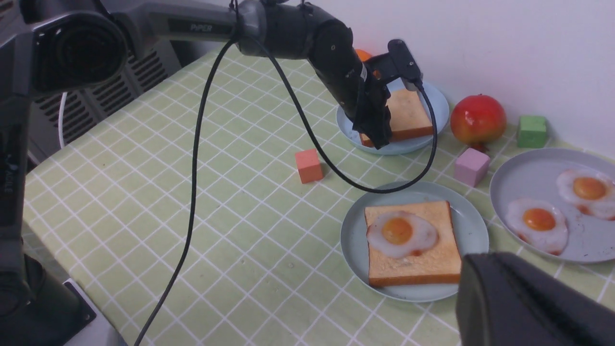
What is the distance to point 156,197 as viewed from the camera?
2.314 feet

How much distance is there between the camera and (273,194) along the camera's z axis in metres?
0.671

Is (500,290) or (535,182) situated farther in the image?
(535,182)

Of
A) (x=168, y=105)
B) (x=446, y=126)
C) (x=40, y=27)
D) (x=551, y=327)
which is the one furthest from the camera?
(x=168, y=105)

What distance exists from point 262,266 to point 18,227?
279mm

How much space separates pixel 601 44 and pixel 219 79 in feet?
2.185

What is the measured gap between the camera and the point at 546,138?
2.084 feet

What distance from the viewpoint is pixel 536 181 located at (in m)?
0.608

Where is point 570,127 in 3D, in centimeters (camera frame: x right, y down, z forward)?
(36.5, -7.8, 63.2)

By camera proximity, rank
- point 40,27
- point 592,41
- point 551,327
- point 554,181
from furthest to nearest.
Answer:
point 554,181 → point 592,41 → point 40,27 → point 551,327

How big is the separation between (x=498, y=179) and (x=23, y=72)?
557 millimetres

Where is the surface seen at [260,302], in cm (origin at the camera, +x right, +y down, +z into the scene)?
(-7.2, 15.4, 55.4)

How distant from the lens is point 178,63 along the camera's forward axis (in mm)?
1183

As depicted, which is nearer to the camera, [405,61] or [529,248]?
[529,248]

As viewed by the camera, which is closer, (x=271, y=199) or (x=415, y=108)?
(x=271, y=199)

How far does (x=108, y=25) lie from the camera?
362mm

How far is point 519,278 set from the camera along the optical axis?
3.55 inches

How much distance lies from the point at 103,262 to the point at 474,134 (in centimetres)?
56.8

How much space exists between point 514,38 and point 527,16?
37mm

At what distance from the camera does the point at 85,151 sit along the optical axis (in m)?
0.812

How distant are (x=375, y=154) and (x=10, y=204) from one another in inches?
18.90

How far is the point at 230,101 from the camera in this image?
2.786 ft

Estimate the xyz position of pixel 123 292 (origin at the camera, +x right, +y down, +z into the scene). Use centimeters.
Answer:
(-26.2, 15.1, 59.3)
